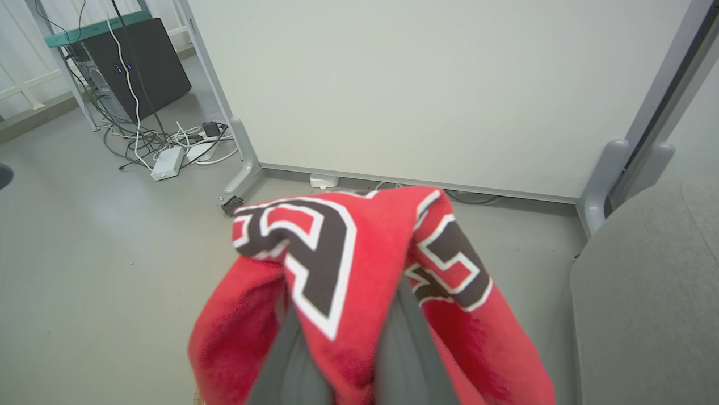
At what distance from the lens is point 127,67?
1491mm

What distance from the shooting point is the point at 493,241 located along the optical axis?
69.4 centimetres

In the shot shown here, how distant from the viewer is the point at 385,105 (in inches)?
25.87

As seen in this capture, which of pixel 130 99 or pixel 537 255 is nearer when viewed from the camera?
pixel 537 255

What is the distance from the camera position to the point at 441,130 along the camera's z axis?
65.3 centimetres

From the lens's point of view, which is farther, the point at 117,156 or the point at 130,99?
the point at 130,99

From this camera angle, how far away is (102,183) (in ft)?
3.667

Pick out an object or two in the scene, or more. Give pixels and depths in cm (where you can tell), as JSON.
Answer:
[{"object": "dark cabinet", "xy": [137, 61], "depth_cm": 155.9}, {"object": "jersey", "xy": [358, 282]}]

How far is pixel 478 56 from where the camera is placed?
1.733 feet

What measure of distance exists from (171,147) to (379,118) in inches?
40.78

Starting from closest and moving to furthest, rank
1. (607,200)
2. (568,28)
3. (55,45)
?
(568,28) → (607,200) → (55,45)

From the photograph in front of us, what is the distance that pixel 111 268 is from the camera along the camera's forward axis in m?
0.767

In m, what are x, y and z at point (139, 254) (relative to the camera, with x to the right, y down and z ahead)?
(-0.651, 0.153, 0.795)

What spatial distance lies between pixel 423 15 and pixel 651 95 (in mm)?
440

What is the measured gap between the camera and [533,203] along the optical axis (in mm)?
774

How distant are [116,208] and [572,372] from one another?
139.0cm

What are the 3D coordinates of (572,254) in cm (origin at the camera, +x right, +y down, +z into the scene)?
(50.0, 12.1, 64.2)

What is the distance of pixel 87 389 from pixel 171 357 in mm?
179
